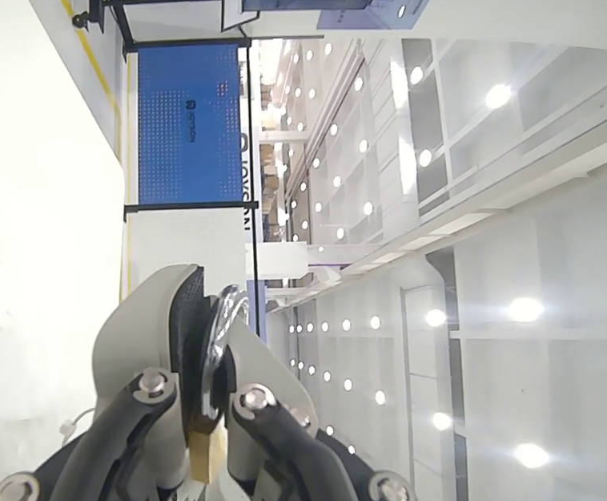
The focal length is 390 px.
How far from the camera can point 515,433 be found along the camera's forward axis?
478.2 cm

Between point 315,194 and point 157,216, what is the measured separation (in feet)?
20.183

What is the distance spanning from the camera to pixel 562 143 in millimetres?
3744

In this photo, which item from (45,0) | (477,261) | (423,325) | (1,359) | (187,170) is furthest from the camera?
(423,325)

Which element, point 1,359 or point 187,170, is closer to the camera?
point 1,359

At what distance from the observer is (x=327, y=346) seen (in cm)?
839.2

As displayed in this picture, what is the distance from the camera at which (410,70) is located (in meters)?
6.328

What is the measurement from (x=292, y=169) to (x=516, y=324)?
17.410 feet

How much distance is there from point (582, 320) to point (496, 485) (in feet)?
8.585

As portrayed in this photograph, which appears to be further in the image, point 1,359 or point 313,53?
point 313,53

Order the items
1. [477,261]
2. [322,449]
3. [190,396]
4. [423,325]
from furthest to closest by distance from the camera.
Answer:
1. [423,325]
2. [477,261]
3. [190,396]
4. [322,449]

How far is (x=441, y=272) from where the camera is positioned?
20.093 ft

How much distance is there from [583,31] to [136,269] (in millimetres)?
3671

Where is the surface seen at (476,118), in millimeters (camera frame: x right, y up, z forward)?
(2047, 1567, 5339)

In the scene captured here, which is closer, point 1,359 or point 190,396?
point 190,396

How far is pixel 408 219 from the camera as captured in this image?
633.0 centimetres

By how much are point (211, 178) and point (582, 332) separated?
3.730 m

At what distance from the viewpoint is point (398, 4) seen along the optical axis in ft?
9.682

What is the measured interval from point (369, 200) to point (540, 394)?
3957 mm

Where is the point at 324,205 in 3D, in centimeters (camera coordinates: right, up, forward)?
(40.2, 89.1, 824.3)

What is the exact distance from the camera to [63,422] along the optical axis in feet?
1.292

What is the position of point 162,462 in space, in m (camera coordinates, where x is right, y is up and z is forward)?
(-0.043, -0.068, 0.109)

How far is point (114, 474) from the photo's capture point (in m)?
0.081
